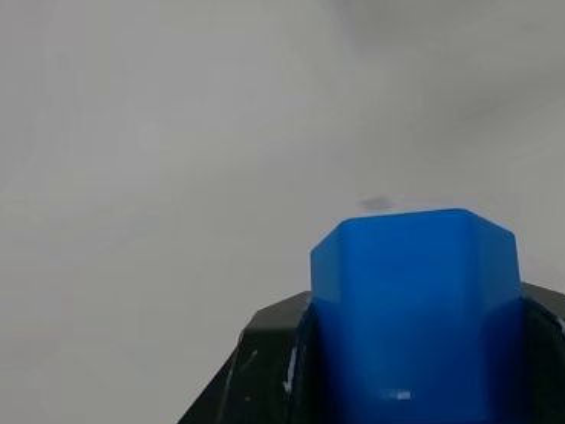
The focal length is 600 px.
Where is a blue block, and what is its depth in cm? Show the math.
Position in the image: (414, 290)
Opposite edges: (321, 332), (521, 318)
Size in the image = √((521 − 321)² + (332 − 318)²) = 200 px
True size ≈ 2.8 cm
Distance = focal length × true size ÷ size in the image = 600 × 2.8 ÷ 200 = 8.4 cm
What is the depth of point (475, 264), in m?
0.08
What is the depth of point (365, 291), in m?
0.08
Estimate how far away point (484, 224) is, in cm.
8.2
